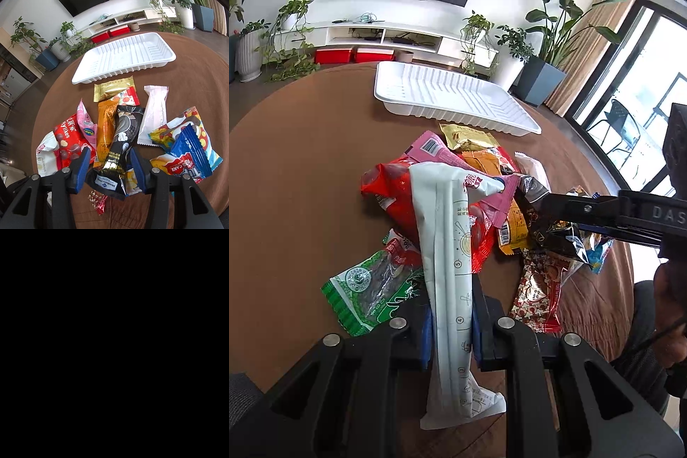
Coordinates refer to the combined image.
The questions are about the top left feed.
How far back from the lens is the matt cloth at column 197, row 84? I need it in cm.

15.1 cm

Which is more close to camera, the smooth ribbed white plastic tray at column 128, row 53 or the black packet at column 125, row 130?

the black packet

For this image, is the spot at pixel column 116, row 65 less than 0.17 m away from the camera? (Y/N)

N

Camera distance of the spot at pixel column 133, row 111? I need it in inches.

6.9 in

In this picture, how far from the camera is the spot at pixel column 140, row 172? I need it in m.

0.073 m

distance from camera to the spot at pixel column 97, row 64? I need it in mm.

327 mm

